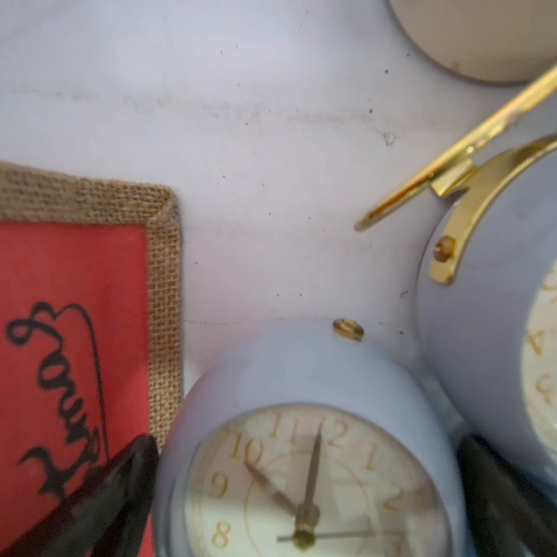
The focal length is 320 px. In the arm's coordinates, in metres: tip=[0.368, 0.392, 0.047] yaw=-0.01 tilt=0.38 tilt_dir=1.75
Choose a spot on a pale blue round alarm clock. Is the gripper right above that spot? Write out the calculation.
Pale blue round alarm clock: at (304, 495)
Spot straight below the gripper: (307, 456)
Error right in the picture ≈ 0.000 m
Error up in the picture ≈ 0.000 m
Picture right, in the arm's axes = (cos(yaw), sin(yaw)) = (cos(-0.01), sin(-0.01)) = (1.000, -0.010)
Picture up, in the arm's axes = (-sin(yaw), cos(yaw)) = (0.010, 1.000)
Move = error right × picture right + error up × picture up = 0.000 × (1.000, -0.010) + 0.000 × (0.010, 1.000) = (0.000, 0.000) m
Goal = tip + move = (0.368, 0.392) + (0.000, 0.000) = (0.368, 0.392) m
Distance to move = √(0.000² + 0.000²) = 0.000 m
Lined up (within 0.02 m)? 0.000 < 0.02, so yes
